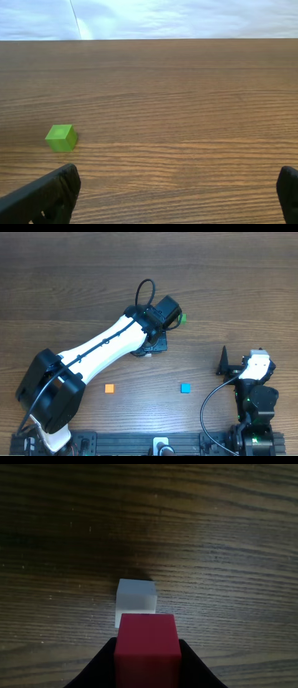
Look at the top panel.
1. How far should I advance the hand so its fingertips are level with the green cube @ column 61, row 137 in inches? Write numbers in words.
six inches
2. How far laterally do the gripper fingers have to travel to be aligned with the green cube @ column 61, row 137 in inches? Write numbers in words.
left: six inches
